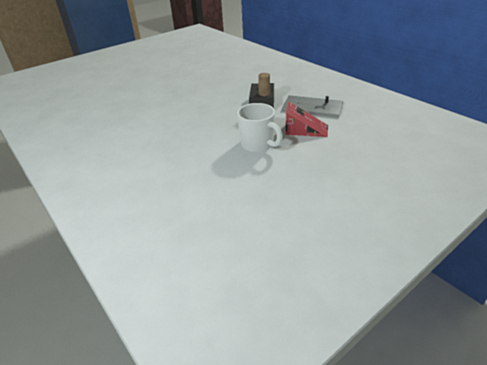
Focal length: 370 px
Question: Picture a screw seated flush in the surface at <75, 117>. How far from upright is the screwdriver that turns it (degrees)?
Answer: 0

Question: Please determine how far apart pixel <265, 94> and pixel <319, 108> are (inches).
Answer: 5

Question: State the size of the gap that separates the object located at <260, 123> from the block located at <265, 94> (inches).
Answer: 4

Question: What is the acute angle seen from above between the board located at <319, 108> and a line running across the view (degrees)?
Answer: 19

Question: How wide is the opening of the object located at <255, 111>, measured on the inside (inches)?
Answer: 3

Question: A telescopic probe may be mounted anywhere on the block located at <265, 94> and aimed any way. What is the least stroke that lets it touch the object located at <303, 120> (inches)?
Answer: 2

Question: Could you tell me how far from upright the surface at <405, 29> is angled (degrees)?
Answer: 0

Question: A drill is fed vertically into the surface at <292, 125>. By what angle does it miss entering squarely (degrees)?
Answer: 90

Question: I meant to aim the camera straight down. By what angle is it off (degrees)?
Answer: 52

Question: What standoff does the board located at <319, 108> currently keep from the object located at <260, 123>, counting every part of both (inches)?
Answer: 4

